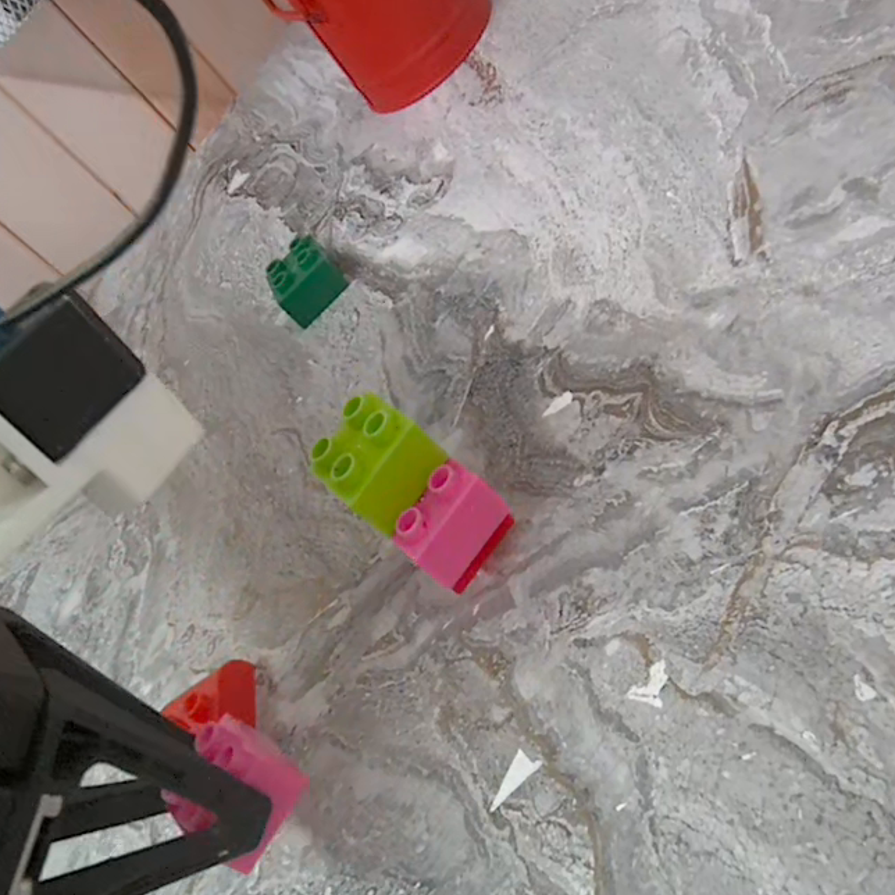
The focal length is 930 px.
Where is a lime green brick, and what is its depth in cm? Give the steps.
Location: (377, 459)
Edge pixels: (344, 501), (408, 418)
Span in the image = √((408 - 344)² + (501 - 418)²) = 105 px
Real span ≈ 3.1 cm
Depth = focal length × real span / span in the image = 930 × 3.1 / 105 = 27.5 cm
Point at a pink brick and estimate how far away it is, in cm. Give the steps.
Location: (460, 517)
Edge pixels: (422, 568), (484, 482)
Span in the image = √((484 - 422)² + (568 - 482)²) = 106 px
Real span ≈ 3.2 cm
Depth = focal length × real span / span in the image = 930 × 3.2 / 106 = 28.1 cm
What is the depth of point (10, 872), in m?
0.208
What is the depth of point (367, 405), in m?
0.303
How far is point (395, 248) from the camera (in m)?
0.473
